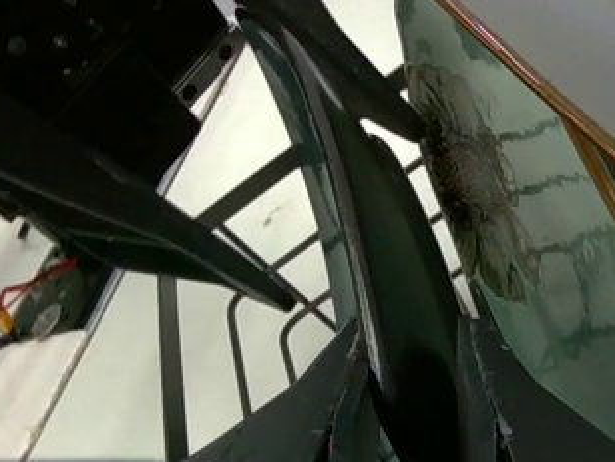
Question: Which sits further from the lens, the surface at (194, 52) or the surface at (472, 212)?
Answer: the surface at (194, 52)

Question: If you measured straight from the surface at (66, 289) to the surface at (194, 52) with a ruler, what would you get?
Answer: 15.3 inches

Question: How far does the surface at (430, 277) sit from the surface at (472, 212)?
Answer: 2.4 inches

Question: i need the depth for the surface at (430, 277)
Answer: 6.1 inches

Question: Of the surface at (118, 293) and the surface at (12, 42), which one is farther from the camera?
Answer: the surface at (118, 293)

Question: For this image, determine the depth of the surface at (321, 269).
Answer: 18.1 inches

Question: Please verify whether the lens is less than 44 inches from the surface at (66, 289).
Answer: yes

